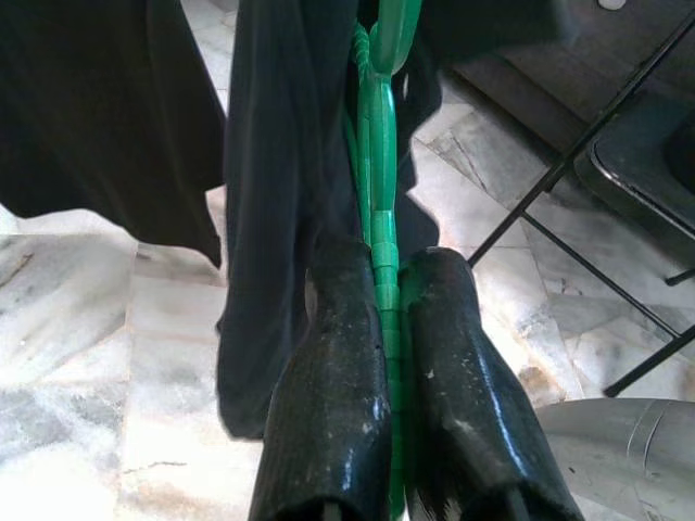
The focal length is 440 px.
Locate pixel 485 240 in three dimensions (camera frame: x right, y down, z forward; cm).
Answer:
(31.7, -5.5, 97.9)

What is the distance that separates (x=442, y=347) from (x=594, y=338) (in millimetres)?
1118

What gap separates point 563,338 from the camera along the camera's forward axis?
0.993m

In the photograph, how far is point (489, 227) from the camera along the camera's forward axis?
1.089 meters

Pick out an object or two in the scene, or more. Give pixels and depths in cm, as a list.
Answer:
- green strip (381, 119): 10.9 cm

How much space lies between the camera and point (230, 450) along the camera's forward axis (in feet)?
2.392

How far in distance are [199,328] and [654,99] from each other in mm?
991

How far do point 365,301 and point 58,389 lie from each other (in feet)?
2.722

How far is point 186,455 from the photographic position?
712 millimetres

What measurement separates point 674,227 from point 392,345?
2.486ft

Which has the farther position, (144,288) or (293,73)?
(144,288)

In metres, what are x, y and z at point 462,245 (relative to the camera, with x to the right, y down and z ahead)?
(0.280, -0.045, 1.041)

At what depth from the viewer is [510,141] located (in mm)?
1266

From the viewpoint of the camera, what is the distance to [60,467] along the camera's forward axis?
0.668m

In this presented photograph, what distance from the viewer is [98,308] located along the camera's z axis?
79.7 centimetres

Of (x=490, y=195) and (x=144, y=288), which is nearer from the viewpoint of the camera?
(x=144, y=288)

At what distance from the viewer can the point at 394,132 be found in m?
0.111
